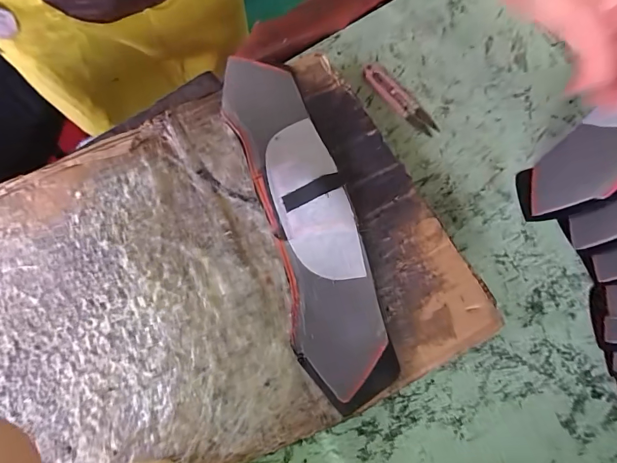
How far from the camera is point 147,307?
1.009 feet

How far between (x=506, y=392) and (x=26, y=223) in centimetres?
44.2

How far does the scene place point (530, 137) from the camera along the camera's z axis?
0.39 metres

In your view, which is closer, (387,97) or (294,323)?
(294,323)

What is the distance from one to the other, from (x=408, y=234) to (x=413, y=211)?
22 millimetres

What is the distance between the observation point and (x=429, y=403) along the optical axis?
1.055 feet

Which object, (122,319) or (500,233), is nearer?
(122,319)

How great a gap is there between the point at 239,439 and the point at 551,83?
18.11 inches

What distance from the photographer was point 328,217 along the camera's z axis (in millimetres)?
303

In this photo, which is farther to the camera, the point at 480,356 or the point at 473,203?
the point at 473,203

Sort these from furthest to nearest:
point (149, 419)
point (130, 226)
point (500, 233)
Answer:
point (500, 233)
point (130, 226)
point (149, 419)

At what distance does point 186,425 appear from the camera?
0.28m

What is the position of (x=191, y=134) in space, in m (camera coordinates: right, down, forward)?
(-0.109, -0.090, 0.351)

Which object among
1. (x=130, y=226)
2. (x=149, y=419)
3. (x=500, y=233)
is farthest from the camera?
(x=500, y=233)

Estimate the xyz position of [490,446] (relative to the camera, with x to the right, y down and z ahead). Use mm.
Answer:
(150, 178, 312)

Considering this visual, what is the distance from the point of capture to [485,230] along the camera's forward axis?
1.189ft

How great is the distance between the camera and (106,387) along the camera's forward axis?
0.968ft

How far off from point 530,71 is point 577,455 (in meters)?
0.37

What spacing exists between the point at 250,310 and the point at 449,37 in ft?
1.20

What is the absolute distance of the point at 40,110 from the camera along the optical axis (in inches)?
27.72

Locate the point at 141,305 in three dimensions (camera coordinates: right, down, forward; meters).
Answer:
(-0.137, 0.061, 0.308)

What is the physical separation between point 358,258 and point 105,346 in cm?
21.6

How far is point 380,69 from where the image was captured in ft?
1.33
